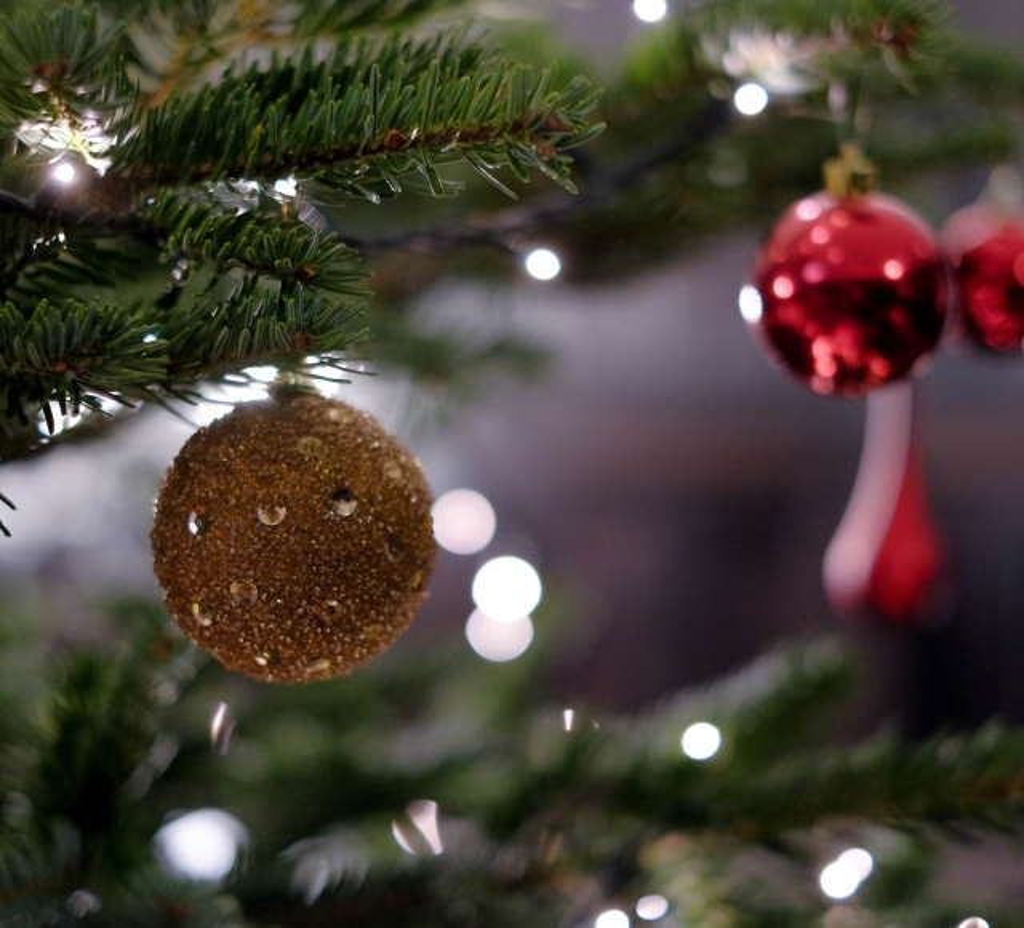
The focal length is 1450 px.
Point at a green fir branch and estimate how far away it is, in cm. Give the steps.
Location: (364, 125)
Edges: (114, 154), (589, 111)
Size in pixels = sqrt((589 - 114)**2 + (154 - 111)**2) = 477 px
Physical size ~ 9.2 cm
Depth = focal length * physical size / size in pixels = 1450 * 9.2 / 477 = 28.0 cm
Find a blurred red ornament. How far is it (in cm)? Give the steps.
Location: (887, 525)
Edges: (880, 621), (896, 384)
Size in pixels = sqrt((896 - 880)**2 + (621 - 384)**2) = 238 px
Physical size ~ 8.7 cm
Depth = focal length * physical size / size in pixels = 1450 * 8.7 / 238 = 53.0 cm
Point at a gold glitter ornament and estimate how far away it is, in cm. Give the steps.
Location: (293, 538)
Edges: (290, 682), (296, 394)
Size in pixels = sqrt((296 - 290)**2 + (682 - 394)**2) = 288 px
Physical size ~ 5.9 cm
Depth = focal length * physical size / size in pixels = 1450 * 5.9 / 288 = 29.7 cm
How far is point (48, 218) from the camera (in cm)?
29.6
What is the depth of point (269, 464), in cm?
29.5
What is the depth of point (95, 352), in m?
0.273
